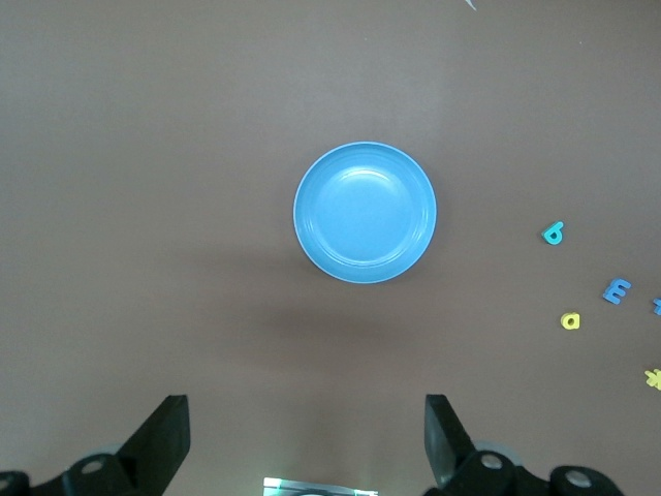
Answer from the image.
Question: Tell me: the spot at (343, 20) or the spot at (214, 334), which is nearer the camera?
Answer: the spot at (343, 20)

Question: Distance of the spot at (263, 153) from the lens?
Answer: roughly 56.3 centimeters

Question: depth of the spot at (264, 335)
Answer: roughly 61.4 centimeters

